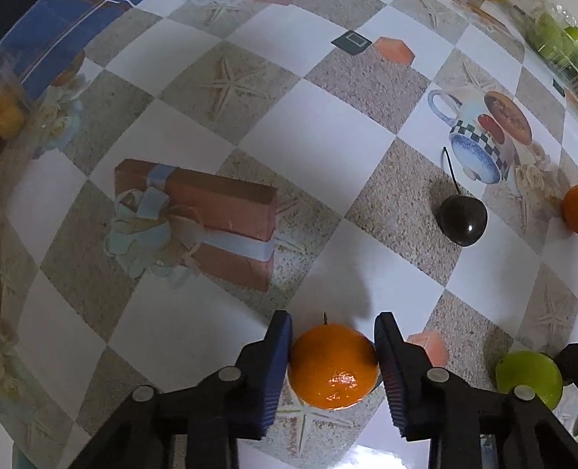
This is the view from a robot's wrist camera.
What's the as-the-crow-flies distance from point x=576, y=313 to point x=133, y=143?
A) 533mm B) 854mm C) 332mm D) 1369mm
C
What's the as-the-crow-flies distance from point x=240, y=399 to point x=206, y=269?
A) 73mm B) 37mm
A
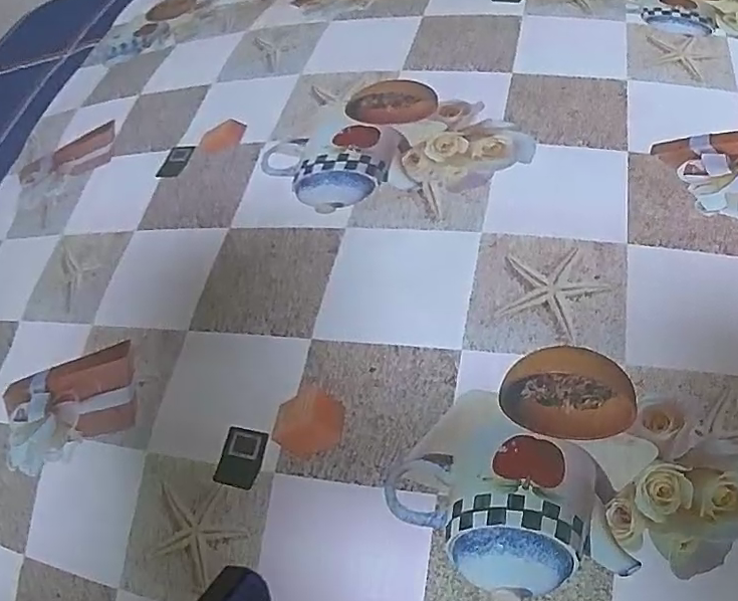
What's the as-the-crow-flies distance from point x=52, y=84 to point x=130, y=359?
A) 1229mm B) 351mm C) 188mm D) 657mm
B
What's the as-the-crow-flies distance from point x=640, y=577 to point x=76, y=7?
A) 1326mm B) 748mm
B
